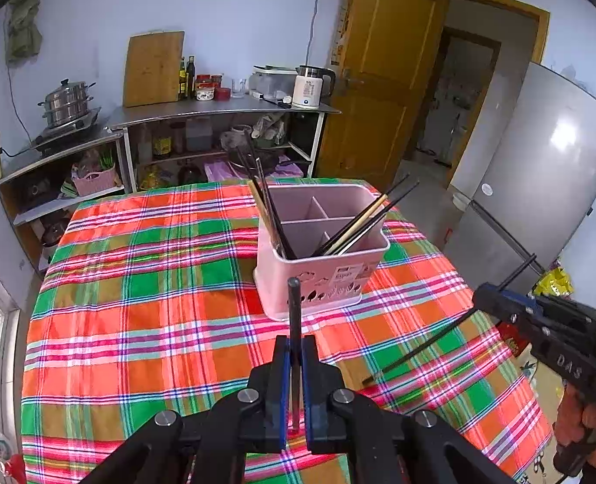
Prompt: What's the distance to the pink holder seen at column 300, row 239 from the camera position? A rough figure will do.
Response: 31 centimeters.

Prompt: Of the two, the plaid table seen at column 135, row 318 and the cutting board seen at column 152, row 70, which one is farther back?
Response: The cutting board.

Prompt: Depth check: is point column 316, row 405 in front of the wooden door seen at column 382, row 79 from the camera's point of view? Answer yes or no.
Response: Yes.

